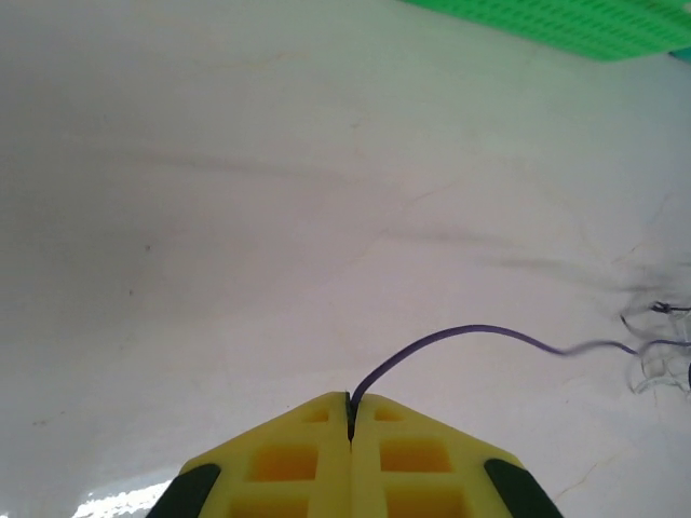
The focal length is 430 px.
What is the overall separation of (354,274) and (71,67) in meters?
0.13

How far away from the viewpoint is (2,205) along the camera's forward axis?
12.8 cm

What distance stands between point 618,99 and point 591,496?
26.1cm

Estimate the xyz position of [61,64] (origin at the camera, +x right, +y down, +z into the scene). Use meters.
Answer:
(-0.092, -0.063, 0.135)

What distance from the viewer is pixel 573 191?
0.852 ft

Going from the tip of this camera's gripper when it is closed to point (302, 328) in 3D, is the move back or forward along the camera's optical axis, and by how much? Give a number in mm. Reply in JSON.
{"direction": "forward", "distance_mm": 81}

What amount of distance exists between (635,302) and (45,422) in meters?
0.34

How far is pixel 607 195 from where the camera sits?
0.908 feet

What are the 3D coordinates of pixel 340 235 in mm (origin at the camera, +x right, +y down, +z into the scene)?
(-2, -10, 183)

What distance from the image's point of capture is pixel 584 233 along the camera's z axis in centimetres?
26.5

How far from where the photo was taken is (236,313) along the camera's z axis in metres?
0.16

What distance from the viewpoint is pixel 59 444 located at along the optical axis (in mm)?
135

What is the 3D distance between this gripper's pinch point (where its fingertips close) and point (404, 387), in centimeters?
11.1

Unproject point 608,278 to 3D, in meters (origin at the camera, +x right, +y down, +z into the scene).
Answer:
(0.173, 0.014, 0.277)

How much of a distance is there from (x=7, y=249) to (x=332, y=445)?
4.81 inches

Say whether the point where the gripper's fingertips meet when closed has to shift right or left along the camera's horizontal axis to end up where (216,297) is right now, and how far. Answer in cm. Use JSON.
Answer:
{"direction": "left", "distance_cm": 5.0}

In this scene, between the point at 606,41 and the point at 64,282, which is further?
the point at 606,41

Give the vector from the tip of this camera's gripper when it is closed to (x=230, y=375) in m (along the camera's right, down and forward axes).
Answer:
(-0.045, 0.009, 0.067)

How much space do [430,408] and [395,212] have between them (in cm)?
9.7

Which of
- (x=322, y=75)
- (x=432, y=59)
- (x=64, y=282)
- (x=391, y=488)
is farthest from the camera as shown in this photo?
(x=432, y=59)

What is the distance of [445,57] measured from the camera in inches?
8.34

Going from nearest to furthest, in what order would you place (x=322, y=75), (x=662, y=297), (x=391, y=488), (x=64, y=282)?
1. (x=391, y=488)
2. (x=64, y=282)
3. (x=322, y=75)
4. (x=662, y=297)

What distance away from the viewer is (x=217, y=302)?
15.8cm

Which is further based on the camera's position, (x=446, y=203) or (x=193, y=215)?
(x=446, y=203)

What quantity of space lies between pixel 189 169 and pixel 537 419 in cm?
22.7

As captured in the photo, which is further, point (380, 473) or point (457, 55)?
point (457, 55)

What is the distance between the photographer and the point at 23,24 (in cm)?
13.1
